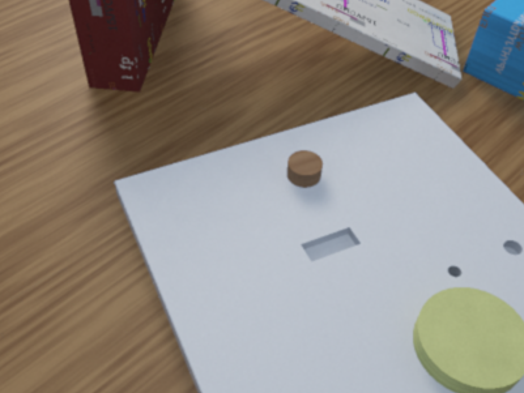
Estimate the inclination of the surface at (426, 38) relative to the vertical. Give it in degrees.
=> 68 degrees.
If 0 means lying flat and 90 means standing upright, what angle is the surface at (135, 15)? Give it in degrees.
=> 90 degrees.
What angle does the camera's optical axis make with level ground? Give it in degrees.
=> 48 degrees.
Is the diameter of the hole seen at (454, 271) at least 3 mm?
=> Yes.
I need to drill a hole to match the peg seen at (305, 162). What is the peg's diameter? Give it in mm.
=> 18 mm.
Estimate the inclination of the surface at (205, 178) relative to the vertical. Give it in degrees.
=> 90 degrees.
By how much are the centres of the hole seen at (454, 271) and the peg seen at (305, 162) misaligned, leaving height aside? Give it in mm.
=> 91 mm.
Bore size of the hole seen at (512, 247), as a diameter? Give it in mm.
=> 9 mm.
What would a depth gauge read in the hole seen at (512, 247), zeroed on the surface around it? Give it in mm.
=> 6 mm.
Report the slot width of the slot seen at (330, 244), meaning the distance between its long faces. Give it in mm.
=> 11 mm.
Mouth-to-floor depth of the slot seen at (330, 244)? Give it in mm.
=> 6 mm.
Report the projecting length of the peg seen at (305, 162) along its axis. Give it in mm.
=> 9 mm.
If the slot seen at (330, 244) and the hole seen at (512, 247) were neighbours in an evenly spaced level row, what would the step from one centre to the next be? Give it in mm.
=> 88 mm.
